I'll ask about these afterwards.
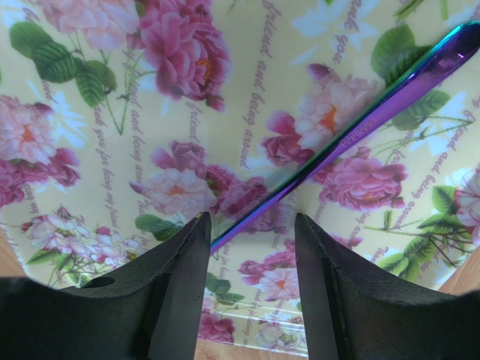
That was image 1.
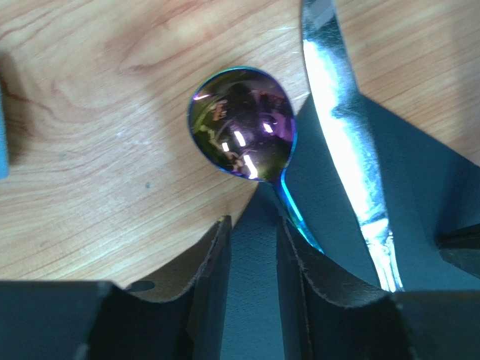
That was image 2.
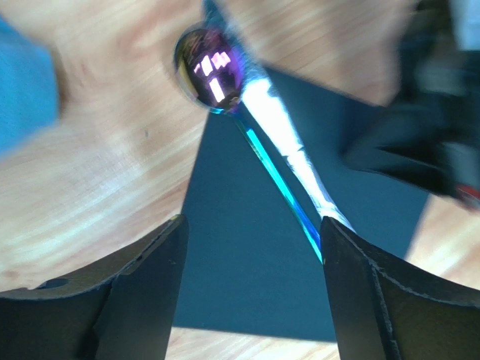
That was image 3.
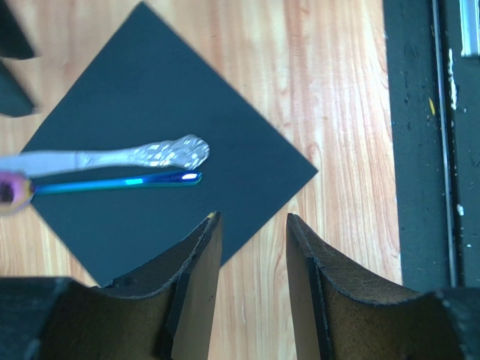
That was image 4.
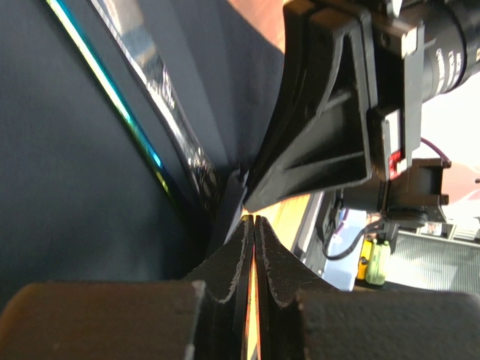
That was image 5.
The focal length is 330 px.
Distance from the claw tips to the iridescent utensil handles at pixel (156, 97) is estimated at 6.9cm.
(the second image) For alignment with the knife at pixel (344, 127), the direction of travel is right.
